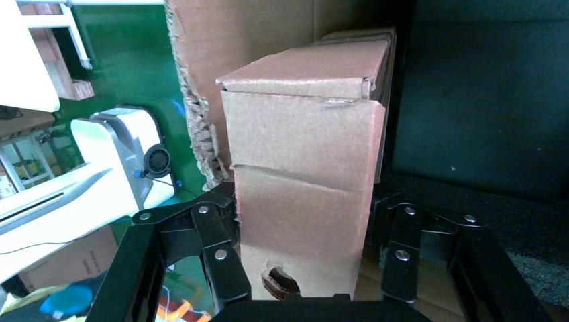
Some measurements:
Q1. What's the distance from my viewpoint to the surface at (319, 251)?
A1. 133 mm

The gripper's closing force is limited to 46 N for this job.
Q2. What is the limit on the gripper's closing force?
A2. The closing force is limited to 46 N.

Q3. Would you say the small box at (302, 194) sits under 220 mm away from the camera?
A3. yep

Q4. Depth to the surface at (315, 263), please.
A4. 136 mm

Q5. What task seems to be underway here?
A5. The gripper seems to be picking up or placing a cardboard box.

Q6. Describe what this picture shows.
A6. A black two-fingered gripper is around a brown cardboard box, with more cardboard and a dark surface beside it and a green floor with white equipment to the left.

Q7. I need the actual distance from the small box at (302, 194) to the surface at (107, 108), not the on-screen one.
A7. 2105 mm

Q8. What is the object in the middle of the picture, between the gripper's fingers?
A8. It is a brown cardboard box with a hole near its bottom edge.

